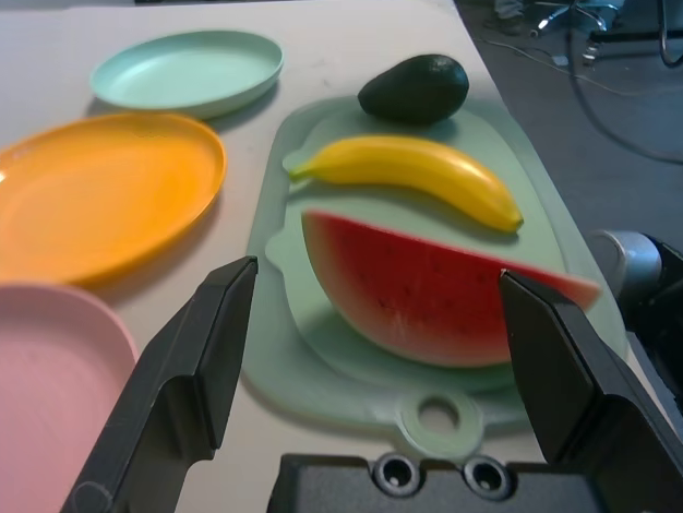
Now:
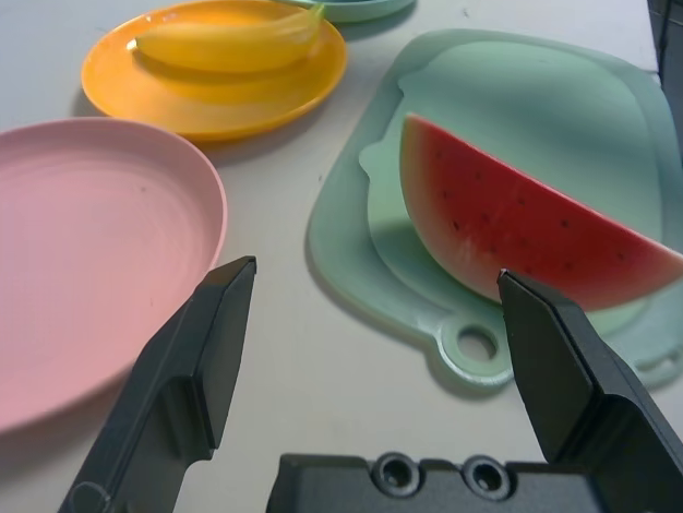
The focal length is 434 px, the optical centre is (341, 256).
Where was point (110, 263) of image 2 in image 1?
[10, 459]
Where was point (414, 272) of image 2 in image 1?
[354, 359]
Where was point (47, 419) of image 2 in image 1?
out of view
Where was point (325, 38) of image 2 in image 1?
[199, 139]
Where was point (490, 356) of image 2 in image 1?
[454, 425]
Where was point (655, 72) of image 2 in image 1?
[501, 102]
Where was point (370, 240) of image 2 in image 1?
[301, 339]
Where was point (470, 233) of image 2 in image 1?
[397, 307]
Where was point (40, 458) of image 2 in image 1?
out of view
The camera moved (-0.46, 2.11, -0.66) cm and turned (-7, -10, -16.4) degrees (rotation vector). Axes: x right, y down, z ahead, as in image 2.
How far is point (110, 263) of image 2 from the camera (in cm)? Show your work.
Same point in image 1: (10, 459)
Lens distortion: small
With the camera's turn undone = (10, 459) rotated by (7, 10, 16.4) degrees = (95, 304)
Shift in y = 304 - 263 = 41 px
Pixels from centre = 304 - 256 = 48 px
Depth = (focal length × move down - pixels from centre × move ahead) / shift = (434 × 2.11 - 48 × (-0.66)) / 41 = (915.74 - (-31.68)) / 41 = 947.42 / 41 = 23.1 cm
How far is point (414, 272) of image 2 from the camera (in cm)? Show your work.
Same point in image 1: (354, 359)
Lens distortion: small
With the camera's turn undone = (354, 359) rotated by (7, 10, 16.4) degrees = (407, 316)
Shift in y = 316 - 272 = 44 px
Pixels from centre = 316 - 256 = 60 px
Depth = (focal length × move down - pixels from centre × move ahead) / shift = (434 × 2.11 - 60 × (-0.66)) / 44 = (915.74 - (-39.6)) / 44 = 955.34 / 44 = 21.7 cm
